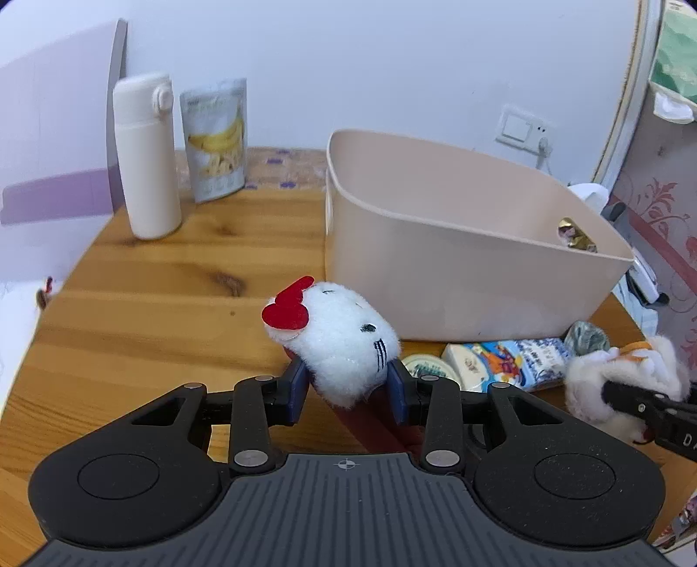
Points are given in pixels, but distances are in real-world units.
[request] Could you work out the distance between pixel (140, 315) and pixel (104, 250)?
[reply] That's roughly 131 millimeters.
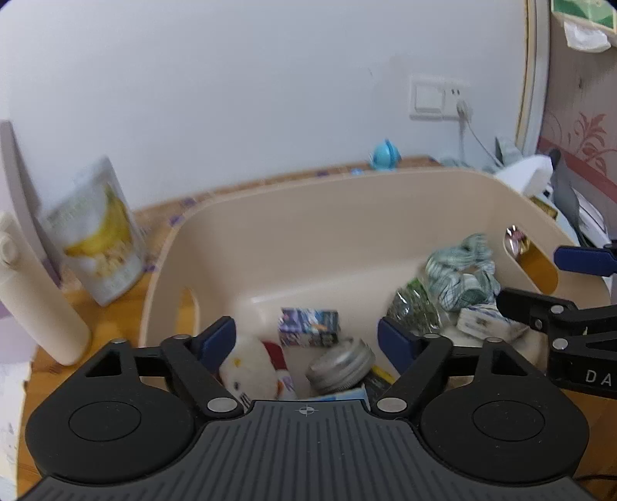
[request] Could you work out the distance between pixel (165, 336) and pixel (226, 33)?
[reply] That's roughly 445 millimeters.
